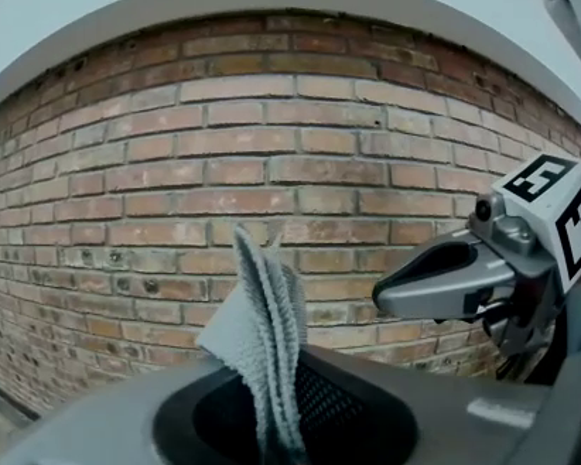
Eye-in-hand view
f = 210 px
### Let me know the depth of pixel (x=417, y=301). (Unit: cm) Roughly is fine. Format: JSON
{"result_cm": 14}

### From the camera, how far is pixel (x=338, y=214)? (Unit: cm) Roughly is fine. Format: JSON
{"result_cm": 42}

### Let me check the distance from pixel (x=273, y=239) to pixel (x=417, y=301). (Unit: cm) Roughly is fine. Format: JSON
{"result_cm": 30}

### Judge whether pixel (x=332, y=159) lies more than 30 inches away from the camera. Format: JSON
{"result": false}

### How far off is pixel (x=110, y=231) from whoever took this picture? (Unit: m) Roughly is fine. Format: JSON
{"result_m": 0.38}

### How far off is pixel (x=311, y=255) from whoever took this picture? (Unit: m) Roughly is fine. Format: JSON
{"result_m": 0.42}

